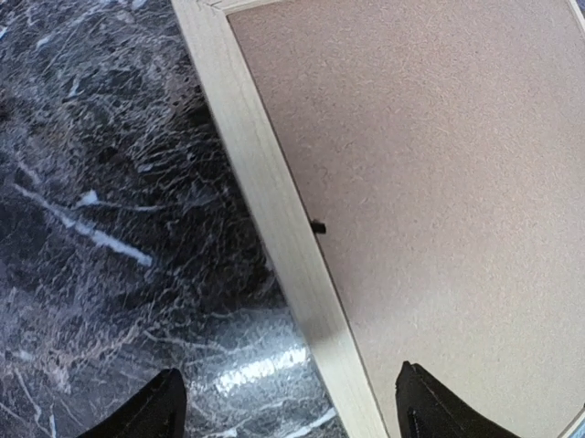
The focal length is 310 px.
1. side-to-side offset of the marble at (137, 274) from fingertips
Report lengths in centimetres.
Left 6.9 centimetres
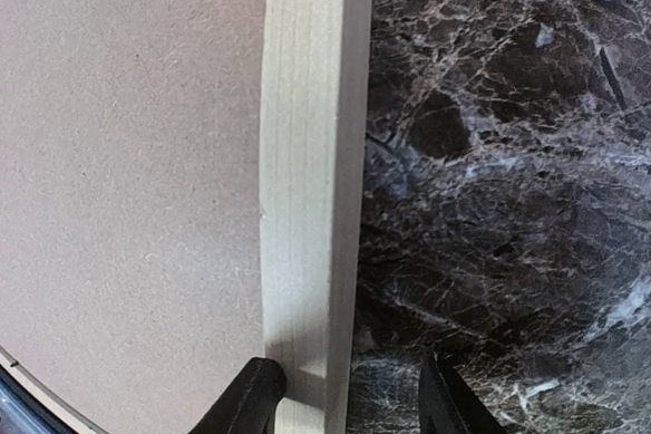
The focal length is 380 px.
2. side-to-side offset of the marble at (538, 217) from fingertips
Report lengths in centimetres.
Right 5.0 centimetres
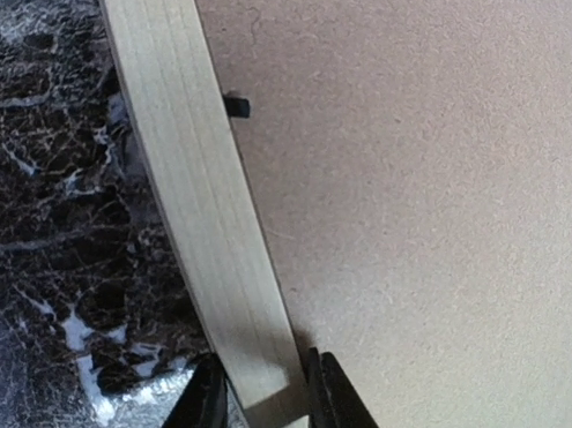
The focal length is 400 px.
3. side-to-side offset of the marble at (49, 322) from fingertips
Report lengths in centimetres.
Left 5.8 centimetres
